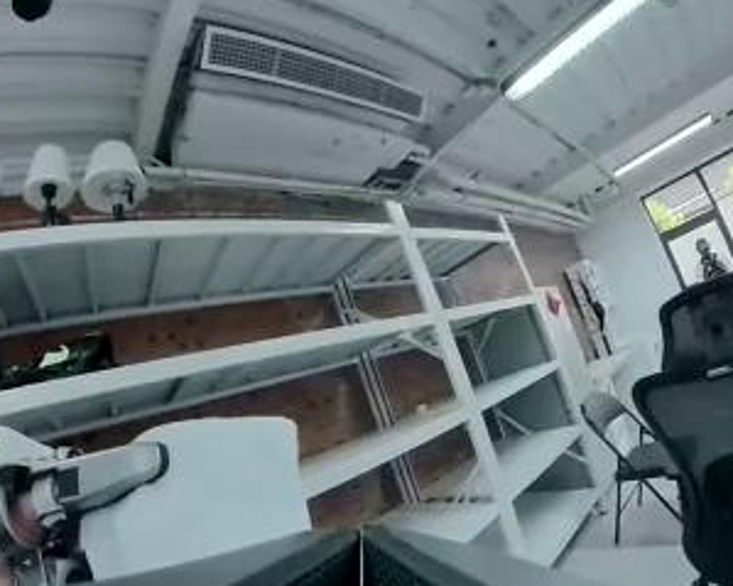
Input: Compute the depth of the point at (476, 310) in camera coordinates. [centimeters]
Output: 172 cm
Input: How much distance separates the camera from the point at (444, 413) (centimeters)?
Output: 139 cm
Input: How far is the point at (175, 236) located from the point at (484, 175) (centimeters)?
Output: 322 cm
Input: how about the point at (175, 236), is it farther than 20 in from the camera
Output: yes
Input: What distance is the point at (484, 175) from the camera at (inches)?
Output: 140 in
